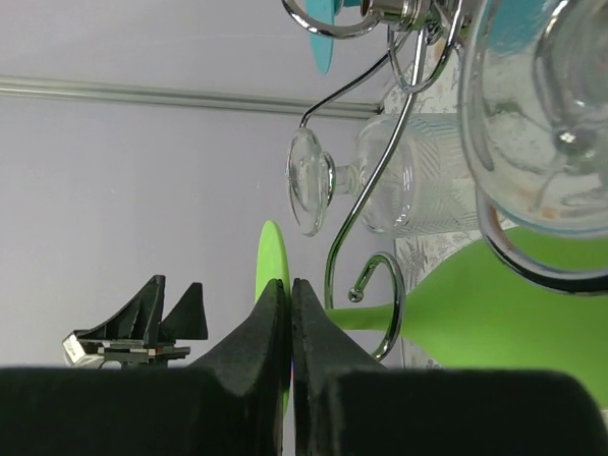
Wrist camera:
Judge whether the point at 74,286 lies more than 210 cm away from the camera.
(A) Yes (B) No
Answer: B
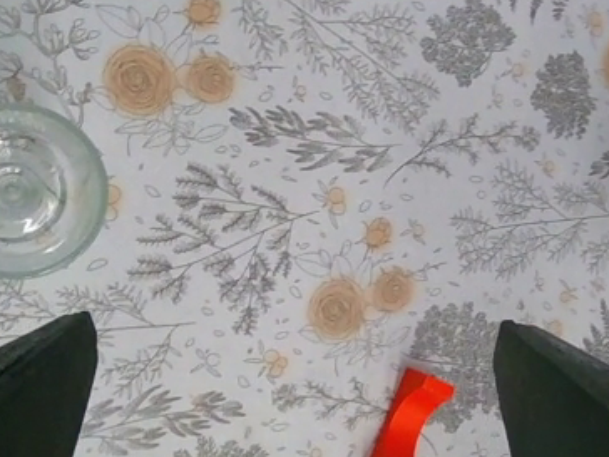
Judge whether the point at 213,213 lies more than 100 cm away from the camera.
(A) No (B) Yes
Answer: A
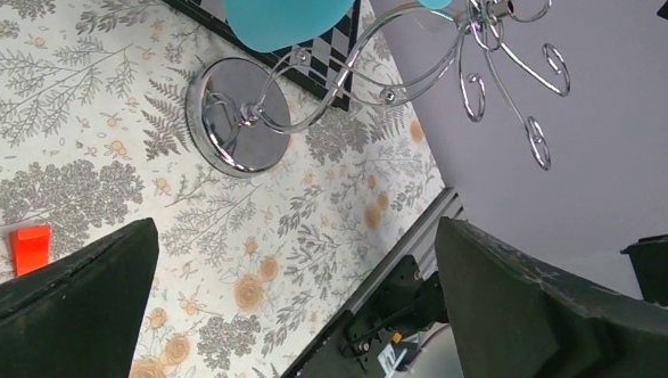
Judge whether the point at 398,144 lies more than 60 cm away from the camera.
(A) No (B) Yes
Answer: B
